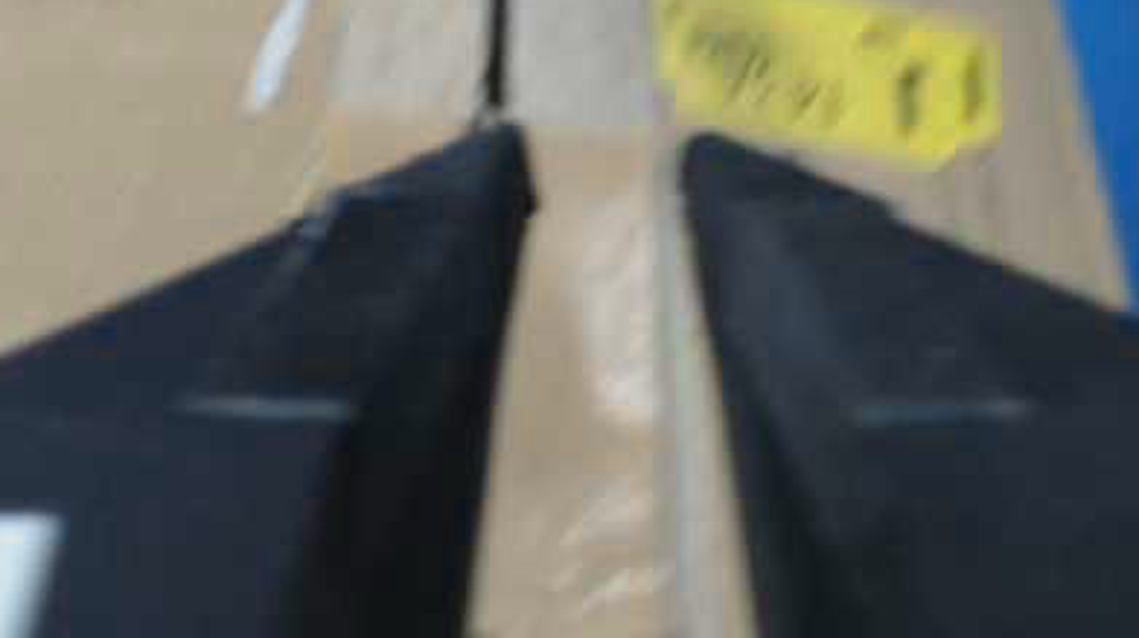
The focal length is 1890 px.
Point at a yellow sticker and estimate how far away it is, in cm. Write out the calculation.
Position in the image: (767, 56)
Opposite edges: (657, 37), (1001, 97)
Span in pixels = √((1001 − 657)² + (97 − 37)²) = 349 px
Real span ≈ 6.1 cm
Distance from the camera = focal length × real span ÷ span in pixels = 1890 × 6.1 ÷ 349 = 33.0 cm
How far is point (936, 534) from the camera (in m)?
0.078
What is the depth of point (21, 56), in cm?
29.2
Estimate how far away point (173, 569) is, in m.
0.072
